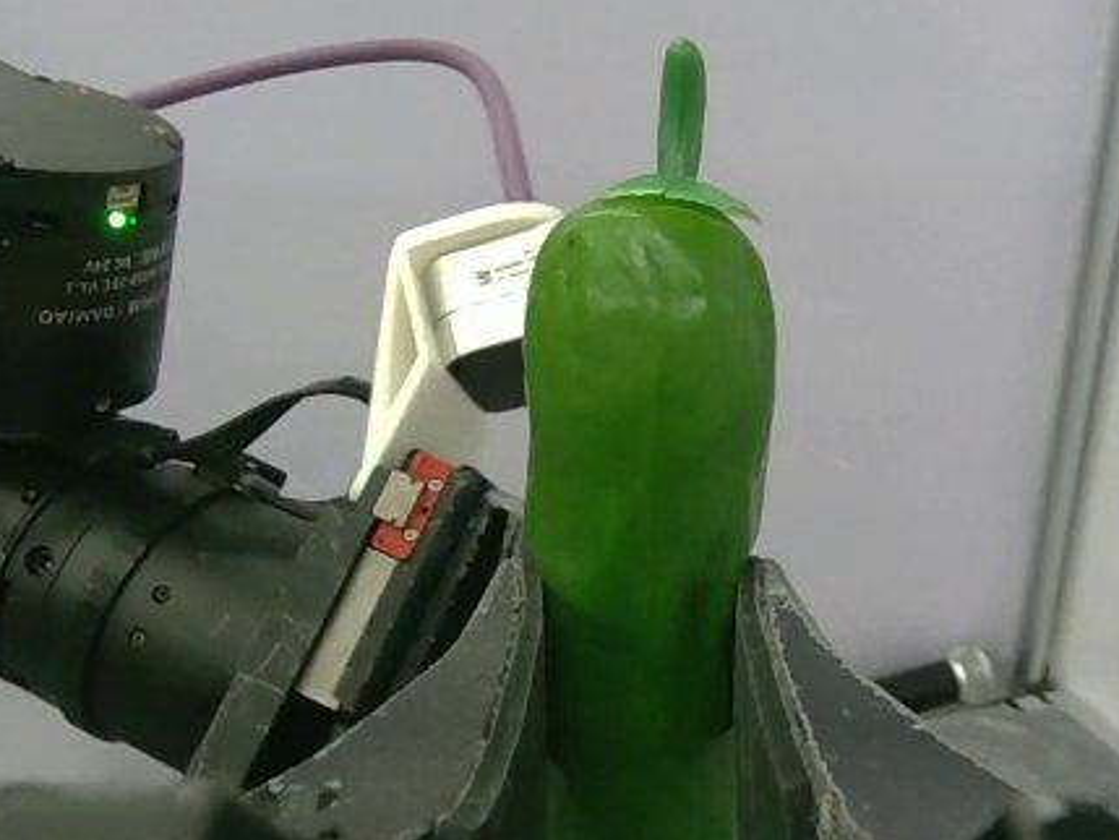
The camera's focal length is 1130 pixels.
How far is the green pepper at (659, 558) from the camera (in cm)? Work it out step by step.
True size ~ 2.5 cm
Edge pixels: (530, 558), (747, 558)
Size in pixels = 747 - 530 = 217 px
Distance = focal length * true size / size in pixels = 1130 * 2.5 / 217 = 13.0 cm
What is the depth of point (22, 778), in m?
0.72
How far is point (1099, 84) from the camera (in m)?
0.78
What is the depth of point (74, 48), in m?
0.58
